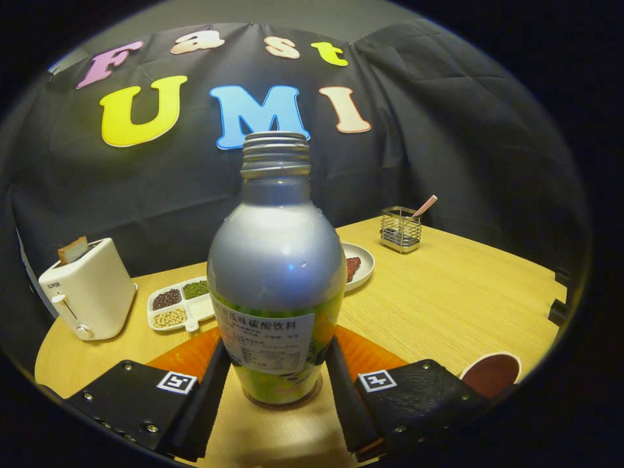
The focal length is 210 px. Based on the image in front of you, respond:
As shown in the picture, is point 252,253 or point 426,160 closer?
point 252,253

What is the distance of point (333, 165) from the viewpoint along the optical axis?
0.74 m

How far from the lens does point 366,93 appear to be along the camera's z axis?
75.8 centimetres

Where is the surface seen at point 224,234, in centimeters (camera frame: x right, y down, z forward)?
(-3.4, 0.0, 7.9)

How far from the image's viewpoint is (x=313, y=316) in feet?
0.26

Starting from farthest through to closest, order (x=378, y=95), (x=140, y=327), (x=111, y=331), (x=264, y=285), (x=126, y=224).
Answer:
(x=378, y=95), (x=126, y=224), (x=140, y=327), (x=111, y=331), (x=264, y=285)

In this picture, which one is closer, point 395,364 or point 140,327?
point 395,364

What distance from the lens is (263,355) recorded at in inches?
3.24

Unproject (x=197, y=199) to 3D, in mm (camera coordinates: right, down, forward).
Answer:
(-311, -112, 518)

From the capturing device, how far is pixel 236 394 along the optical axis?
5.69 inches

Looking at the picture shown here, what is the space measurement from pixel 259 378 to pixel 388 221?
0.53 meters

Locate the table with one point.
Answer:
[441, 305]

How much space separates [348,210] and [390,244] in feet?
1.16

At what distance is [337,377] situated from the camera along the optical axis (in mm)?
83

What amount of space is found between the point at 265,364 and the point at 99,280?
321 millimetres

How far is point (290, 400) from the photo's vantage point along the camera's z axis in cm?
11.7

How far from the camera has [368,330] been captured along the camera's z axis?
0.799 ft

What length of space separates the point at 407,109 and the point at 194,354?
115.0cm
